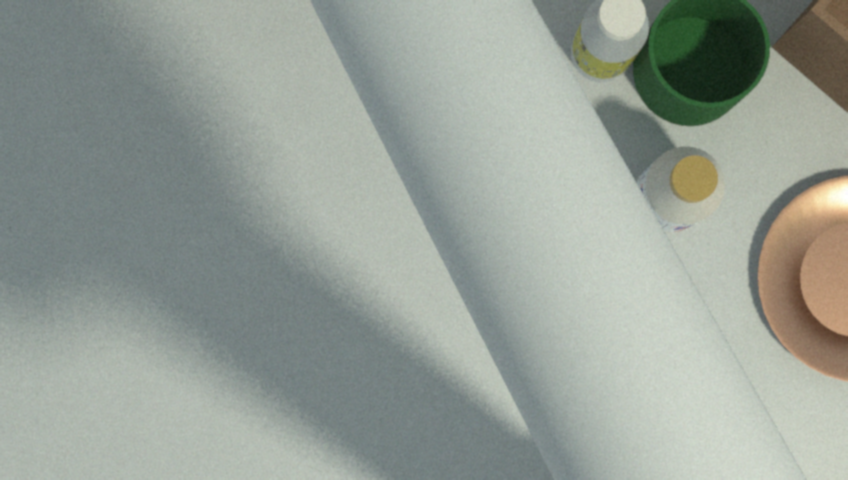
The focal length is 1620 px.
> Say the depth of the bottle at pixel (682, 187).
Approximately 41.6 in
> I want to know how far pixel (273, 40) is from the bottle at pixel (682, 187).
Approximately 12.8 in
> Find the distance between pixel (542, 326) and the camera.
Approximately 21.6 in
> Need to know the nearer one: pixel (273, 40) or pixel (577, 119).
Pixel (577, 119)
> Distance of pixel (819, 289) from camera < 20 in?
No
